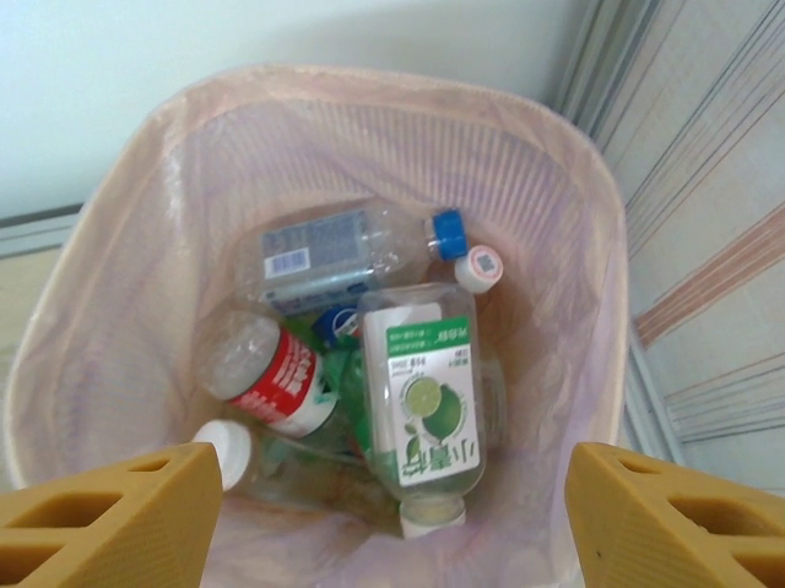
Q: If you cut the photo vertically between the red-labelled bottle @ x=276, y=374 and the green-labelled bottle @ x=423, y=410, would the green-labelled bottle @ x=423, y=410 be on the left-hand piece?
A: no
Q: Hauling the red-labelled bottle @ x=276, y=374 over to the green-labelled bottle @ x=423, y=410, which side of the red-labelled bottle @ x=276, y=374 is the leading side, right or left?
A: right
